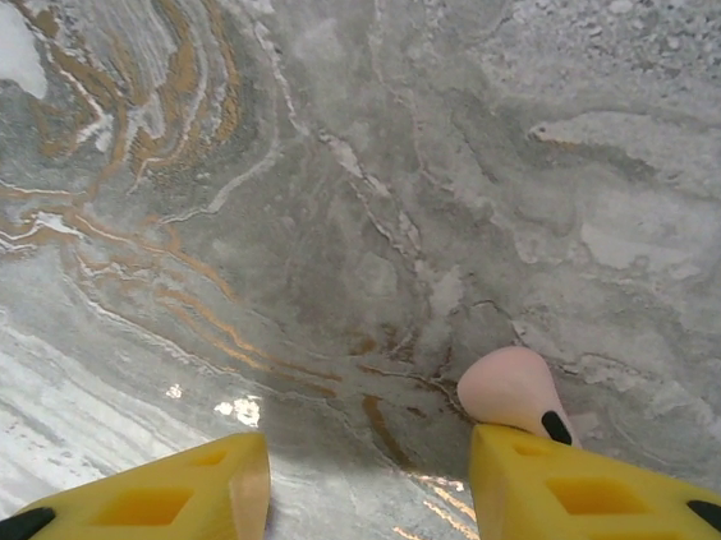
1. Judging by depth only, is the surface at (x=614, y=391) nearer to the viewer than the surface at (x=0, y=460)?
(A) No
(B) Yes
(B) Yes
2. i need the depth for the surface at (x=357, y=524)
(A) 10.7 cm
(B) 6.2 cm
(A) 10.7 cm
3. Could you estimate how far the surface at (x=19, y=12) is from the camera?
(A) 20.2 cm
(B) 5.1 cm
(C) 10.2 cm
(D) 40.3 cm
(C) 10.2 cm
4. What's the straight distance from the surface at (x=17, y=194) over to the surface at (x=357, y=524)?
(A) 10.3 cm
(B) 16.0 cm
(A) 10.3 cm
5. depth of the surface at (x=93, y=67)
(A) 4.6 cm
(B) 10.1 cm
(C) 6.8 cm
(B) 10.1 cm
